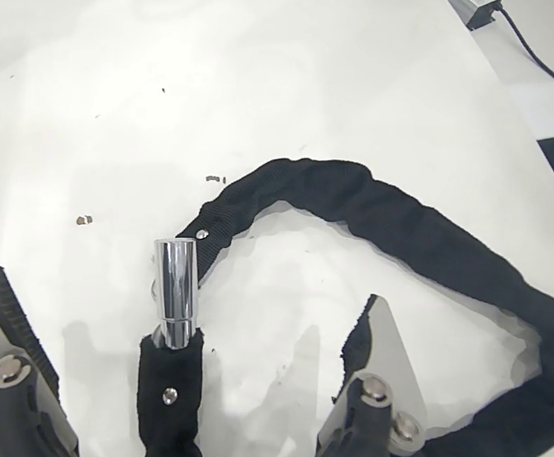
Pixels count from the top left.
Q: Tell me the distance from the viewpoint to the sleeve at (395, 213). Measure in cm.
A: 19.1 cm.
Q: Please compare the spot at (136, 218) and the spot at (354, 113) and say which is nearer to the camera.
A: The spot at (136, 218).
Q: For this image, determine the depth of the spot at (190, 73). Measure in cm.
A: 23.7 cm.
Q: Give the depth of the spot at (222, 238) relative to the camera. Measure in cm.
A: 17.1 cm.
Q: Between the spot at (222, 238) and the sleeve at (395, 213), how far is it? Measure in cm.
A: 9.0 cm.
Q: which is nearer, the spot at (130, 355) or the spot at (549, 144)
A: The spot at (130, 355).
